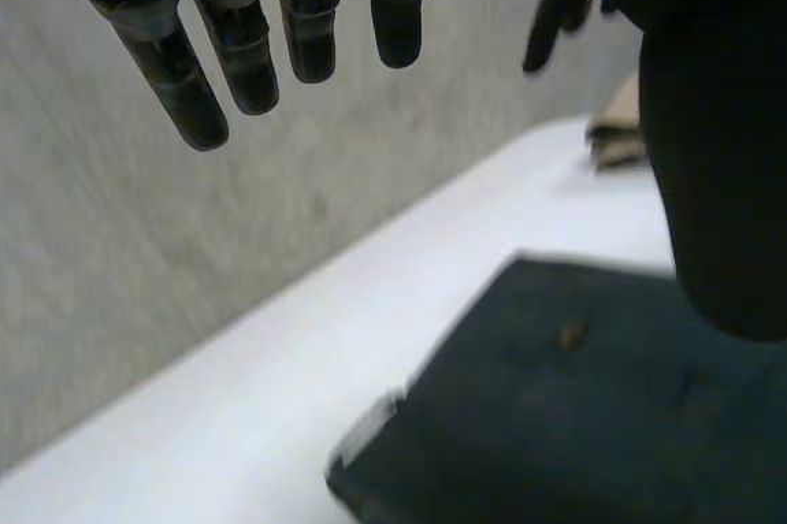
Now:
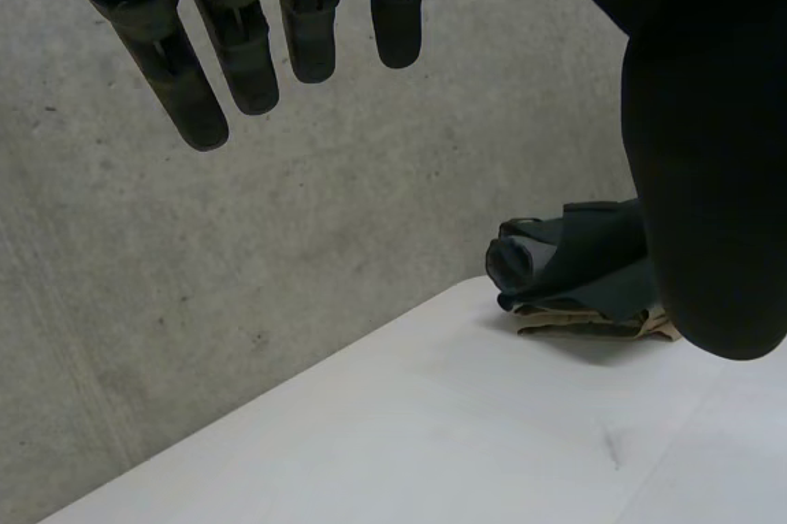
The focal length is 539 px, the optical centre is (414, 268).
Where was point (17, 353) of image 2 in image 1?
[79, 232]
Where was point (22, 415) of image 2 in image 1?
[97, 292]
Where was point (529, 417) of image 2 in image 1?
[621, 253]
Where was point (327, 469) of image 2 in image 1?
[402, 323]
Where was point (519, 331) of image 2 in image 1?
[600, 170]
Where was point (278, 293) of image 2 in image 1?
[331, 155]
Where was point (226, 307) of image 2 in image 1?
[279, 173]
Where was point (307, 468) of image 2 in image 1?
[381, 324]
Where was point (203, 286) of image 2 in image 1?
[252, 152]
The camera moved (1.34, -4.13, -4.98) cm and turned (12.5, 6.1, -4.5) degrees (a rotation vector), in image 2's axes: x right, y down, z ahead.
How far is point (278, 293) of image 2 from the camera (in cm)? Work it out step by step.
Same point in image 1: (331, 155)
Lens distortion: small
Without the rotation = (331, 155) rotated by (-12.5, -6.1, 4.5) degrees = (278, 265)
Shift in y = 265 − 293 = -28 px
Pixels from centre = 265 − 268 = -3 px
Depth = (focal length × move down − pixels from centre × move ahead) ÷ shift = (539 × (-4.13) − (-3) × (-4.98)) ÷ (-28) = (-2226.07 − 14.94) ÷ (-28) = -2241.01 ÷ (-28) = 80.0 cm
